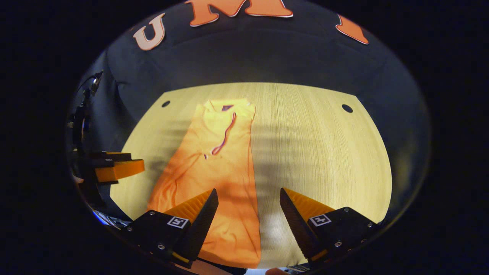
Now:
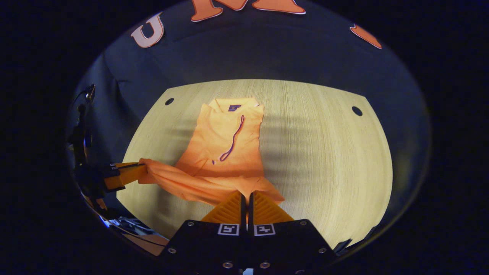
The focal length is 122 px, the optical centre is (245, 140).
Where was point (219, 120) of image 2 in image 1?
[212, 118]
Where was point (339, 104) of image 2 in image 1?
[329, 103]
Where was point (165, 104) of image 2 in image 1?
[162, 106]
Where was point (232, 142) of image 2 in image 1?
[224, 137]
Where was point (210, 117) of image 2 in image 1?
[204, 115]
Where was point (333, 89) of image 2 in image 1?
[323, 89]
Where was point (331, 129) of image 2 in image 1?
[322, 125]
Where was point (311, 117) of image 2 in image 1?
[301, 114]
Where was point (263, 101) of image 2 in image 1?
[255, 102]
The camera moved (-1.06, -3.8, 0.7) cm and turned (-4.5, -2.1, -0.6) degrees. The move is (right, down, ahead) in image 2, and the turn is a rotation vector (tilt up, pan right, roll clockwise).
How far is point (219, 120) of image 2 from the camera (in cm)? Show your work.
Match in image 1: (212, 118)
Lens distortion: small
Without the rotation = (212, 118) rotated by (4.5, 2.1, 0.6) degrees = (217, 108)
Disparity in y = 108 − 120 = -12 px
Pixels from centre = 108 − 140 = -32 px
Depth = (focal length × move down − pixels from centre × move ahead) / disparity = (122 × (-3.8) − (-32) × 0.7) / (-12) = (-463.6 − (-22.4)) / (-12) = -441.2 / (-12) = 36.8 cm
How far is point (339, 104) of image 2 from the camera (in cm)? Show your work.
Match in image 1: (329, 103)
Lens distortion: too large to triangulate
Estimated depth ≈ 34.1 cm
